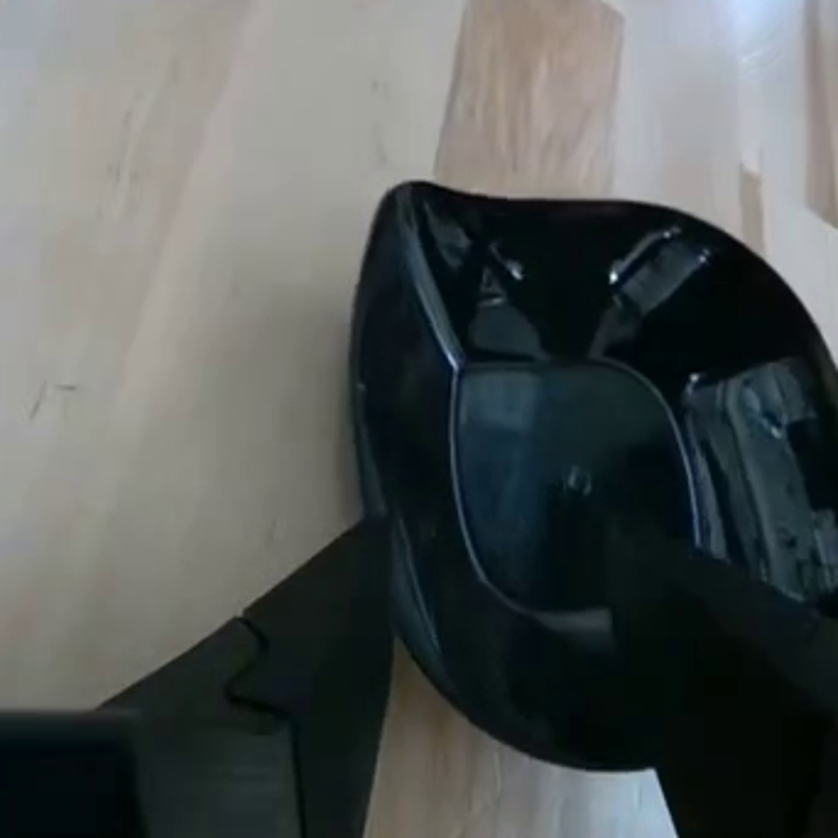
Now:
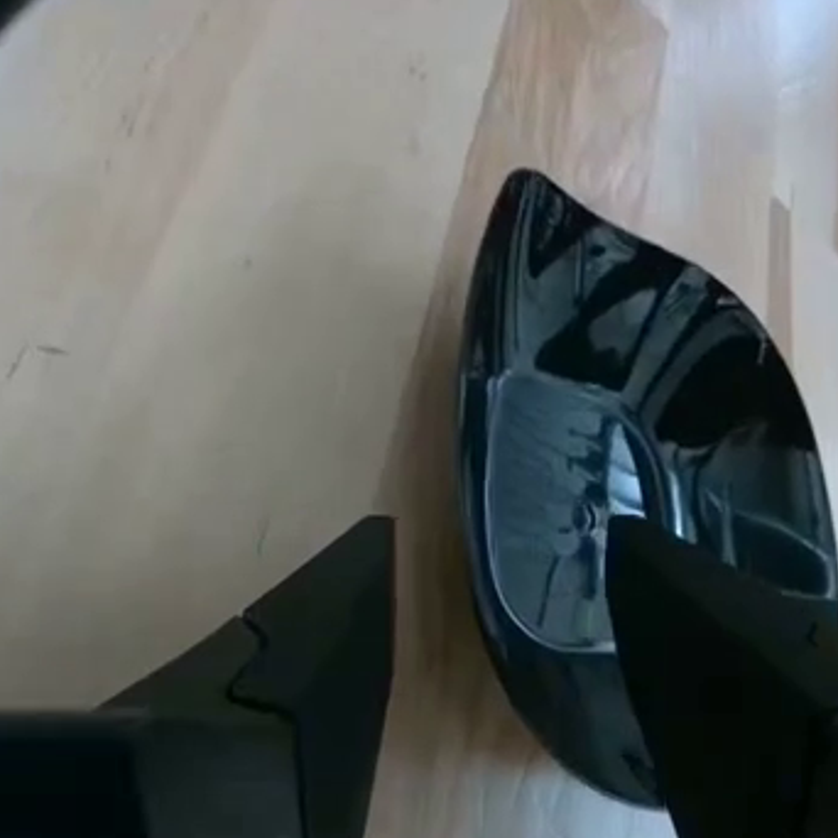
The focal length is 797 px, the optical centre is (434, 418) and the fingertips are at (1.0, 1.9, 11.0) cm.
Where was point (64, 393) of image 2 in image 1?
[83, 426]
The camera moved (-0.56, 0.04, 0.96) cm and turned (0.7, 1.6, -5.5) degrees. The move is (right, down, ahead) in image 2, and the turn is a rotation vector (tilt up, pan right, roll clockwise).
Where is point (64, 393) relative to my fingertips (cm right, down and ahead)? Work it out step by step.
In image 1: (83, 426)
Lens distortion: small
Corrected for the turn = (83, 426) rotated by (-0.7, -1.6, 5.5) degrees = (57, 401)
Parallax in y = 401 - 393 = 8 px, too small to triangulate
Estimated depth ~ 9.5 cm
Right of the camera = (x - centre x) * depth / focal length = (64 - 434) * 9.5 / 797 = -4.4 cm
Down from the camera = (y - centre y) * depth / focal length = (393 - 418) * 9.5 / 797 = -0.3 cm
From the fingertips = (right, down, depth) - fingertips = (-4.4, -0.3, 9.5) - (1.0, 1.9, 11.0) = (-5.4, -2.2, -1.5) cm
Would the fingertips close on that exact spot? no
